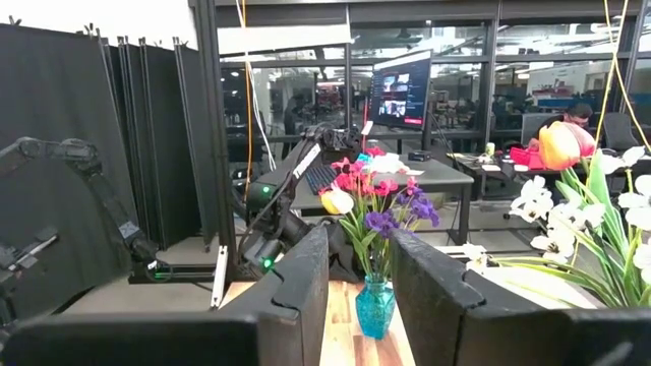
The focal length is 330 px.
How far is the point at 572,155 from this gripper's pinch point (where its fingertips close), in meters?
0.294

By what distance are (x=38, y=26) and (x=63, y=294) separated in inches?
62.26

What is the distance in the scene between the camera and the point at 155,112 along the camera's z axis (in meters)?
2.500

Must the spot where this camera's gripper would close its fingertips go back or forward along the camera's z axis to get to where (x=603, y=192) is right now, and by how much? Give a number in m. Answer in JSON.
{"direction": "forward", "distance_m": 0.192}

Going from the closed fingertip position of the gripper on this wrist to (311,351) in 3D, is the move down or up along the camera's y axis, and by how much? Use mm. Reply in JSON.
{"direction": "down", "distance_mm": 18}

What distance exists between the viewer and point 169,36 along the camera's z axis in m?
2.613

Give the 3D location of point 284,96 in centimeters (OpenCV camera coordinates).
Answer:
(-51.1, -92.9, 349.9)

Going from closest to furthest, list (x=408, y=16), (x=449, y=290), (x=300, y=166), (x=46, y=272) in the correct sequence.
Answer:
(x=449, y=290)
(x=300, y=166)
(x=46, y=272)
(x=408, y=16)

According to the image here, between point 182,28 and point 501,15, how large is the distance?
3.033 m

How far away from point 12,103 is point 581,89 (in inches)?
187.22

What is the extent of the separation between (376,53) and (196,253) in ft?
8.513

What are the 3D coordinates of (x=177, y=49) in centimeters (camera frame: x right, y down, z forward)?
(-117.1, -101.4, 246.8)

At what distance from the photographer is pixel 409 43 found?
3407 mm

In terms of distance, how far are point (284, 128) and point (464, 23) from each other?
2.155 meters

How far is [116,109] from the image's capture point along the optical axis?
226.1cm

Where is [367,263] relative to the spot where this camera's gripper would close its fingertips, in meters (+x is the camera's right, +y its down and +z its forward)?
(0.058, 0.137, 0.528)

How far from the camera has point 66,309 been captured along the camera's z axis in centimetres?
201.2

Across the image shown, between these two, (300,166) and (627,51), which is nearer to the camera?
(300,166)

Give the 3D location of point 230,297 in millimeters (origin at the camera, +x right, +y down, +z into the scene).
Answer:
(-257, 288, 827)

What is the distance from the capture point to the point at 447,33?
3.389 m

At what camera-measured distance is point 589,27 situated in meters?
3.391

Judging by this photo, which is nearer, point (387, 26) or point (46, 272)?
point (46, 272)

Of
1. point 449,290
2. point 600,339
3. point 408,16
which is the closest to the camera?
point 600,339

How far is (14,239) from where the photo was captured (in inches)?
70.45

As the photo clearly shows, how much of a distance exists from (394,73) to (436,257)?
1519 mm

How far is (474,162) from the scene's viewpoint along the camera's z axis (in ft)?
8.412

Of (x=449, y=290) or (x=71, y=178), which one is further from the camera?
(x=71, y=178)
